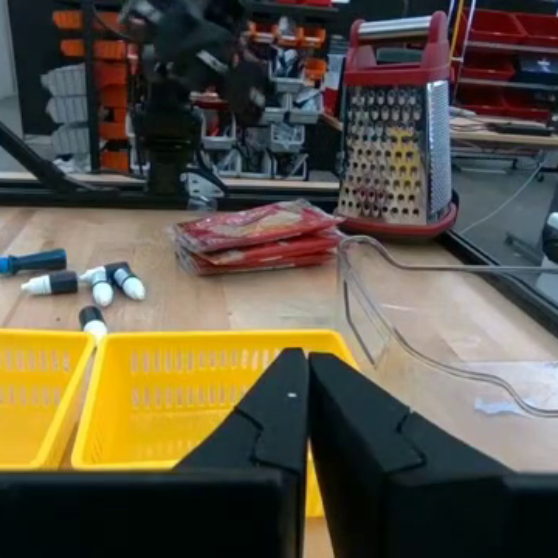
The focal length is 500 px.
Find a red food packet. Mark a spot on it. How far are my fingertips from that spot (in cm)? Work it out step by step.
Where the fingertips would meet: at (304, 368), depth ≈ 10.9 cm
Red food packet: at (285, 219), depth ≈ 56.0 cm
Ahead = object depth - fingertip depth = 56.0 - 10.9 = 45.1 cm
Right of the fingertips ≈ 2.4 cm
Down from the fingertips ≈ -9.0 cm
Total distance = √(ahead² + right² + down²) = √(45.1² + 2.4² + (-9.0)²) = 46.1 cm
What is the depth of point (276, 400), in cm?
7.9
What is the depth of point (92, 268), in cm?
52.7
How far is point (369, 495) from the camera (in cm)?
6.4
